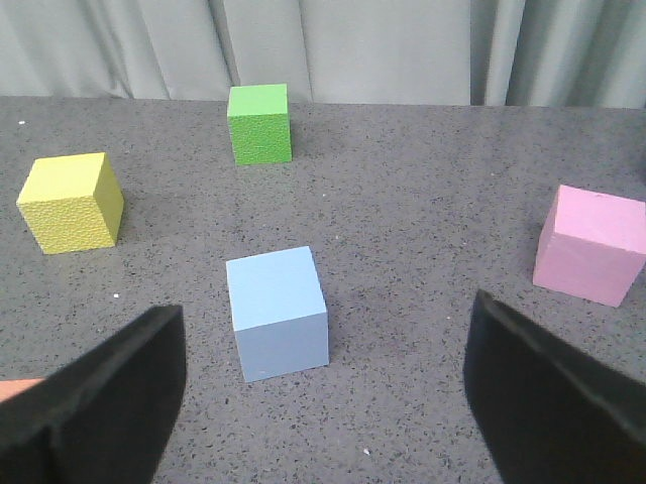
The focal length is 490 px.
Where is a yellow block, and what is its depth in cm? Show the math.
Pixel: (70, 202)
Edges: (19, 210), (123, 197)
Apparent span = √((123 − 19)² + (210 − 197)²) = 105 px
Real span ≈ 9.1 cm
Depth = focal length × real span ÷ apparent span = 490 × 9.1 ÷ 105 = 42.5 cm
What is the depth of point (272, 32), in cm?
56.4
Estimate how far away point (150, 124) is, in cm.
60.1
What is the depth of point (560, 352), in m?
0.083
